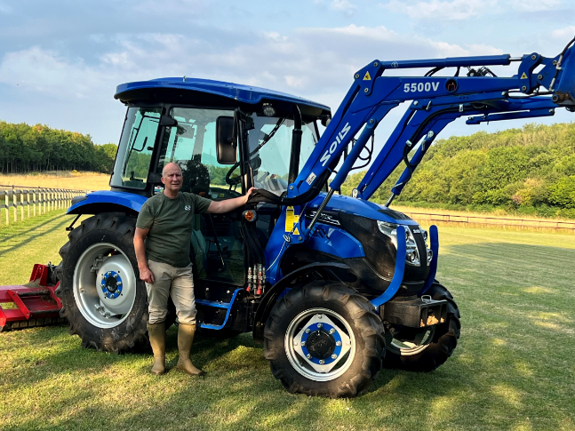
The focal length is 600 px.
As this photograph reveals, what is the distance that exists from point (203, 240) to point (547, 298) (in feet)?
25.6

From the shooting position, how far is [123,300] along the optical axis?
5.84m

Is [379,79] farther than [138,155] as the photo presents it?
No

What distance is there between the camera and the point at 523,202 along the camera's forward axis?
230 ft

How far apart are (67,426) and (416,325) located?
2.61m

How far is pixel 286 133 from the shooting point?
18.6ft

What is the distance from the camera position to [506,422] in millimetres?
4406

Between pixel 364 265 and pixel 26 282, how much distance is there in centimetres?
623

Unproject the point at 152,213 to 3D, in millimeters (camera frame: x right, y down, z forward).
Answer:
(-1137, -15, 5082)

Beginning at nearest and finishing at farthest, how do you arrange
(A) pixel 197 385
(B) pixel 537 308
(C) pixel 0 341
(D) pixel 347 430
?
(D) pixel 347 430, (A) pixel 197 385, (C) pixel 0 341, (B) pixel 537 308

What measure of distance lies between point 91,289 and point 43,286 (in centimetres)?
97

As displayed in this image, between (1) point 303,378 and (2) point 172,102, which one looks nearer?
(1) point 303,378

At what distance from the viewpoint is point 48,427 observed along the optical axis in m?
3.87

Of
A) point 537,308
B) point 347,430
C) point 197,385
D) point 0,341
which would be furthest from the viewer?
point 537,308

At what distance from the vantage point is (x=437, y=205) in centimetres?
7356

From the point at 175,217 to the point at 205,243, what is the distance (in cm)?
51

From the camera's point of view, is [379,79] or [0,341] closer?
[379,79]

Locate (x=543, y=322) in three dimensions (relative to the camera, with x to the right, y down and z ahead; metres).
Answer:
(3.67, 1.53, 8.60)

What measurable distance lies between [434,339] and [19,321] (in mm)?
4199

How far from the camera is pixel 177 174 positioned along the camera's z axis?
5158 mm

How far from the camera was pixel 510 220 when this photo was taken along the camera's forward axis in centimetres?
4122

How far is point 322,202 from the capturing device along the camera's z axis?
531cm

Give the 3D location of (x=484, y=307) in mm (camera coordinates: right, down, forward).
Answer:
(3160, 1466, 9616)
